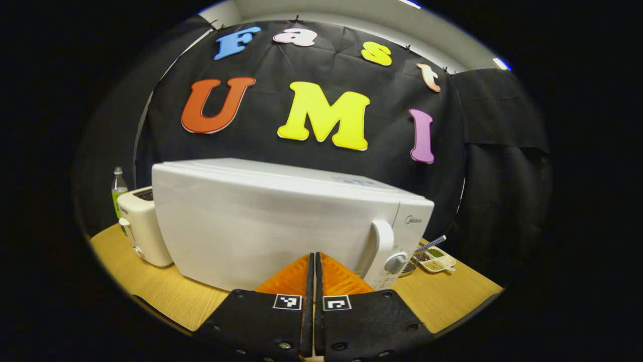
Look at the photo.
Which of the spot at (308, 259) and the spot at (244, 269) is at the greater distance from the camera?

the spot at (244, 269)

From this vantage point, how far off is the microwave oven at (281, 220)?

about 5.6 in

What's the camera's distance to the spot at (401, 76)?

about 22.5 in

Need to know the nearer one: the spot at (309, 286) or the spot at (409, 104).

the spot at (309, 286)

What's the camera's distance to the spot at (224, 227)?

about 5.4 in

Using depth, how far is the microwave oven at (281, 220) from the spot at (210, 197)?

about 3.0 in

Please determine how far apart the spot at (244, 269) and the spot at (401, 76) are.

about 39.4 in

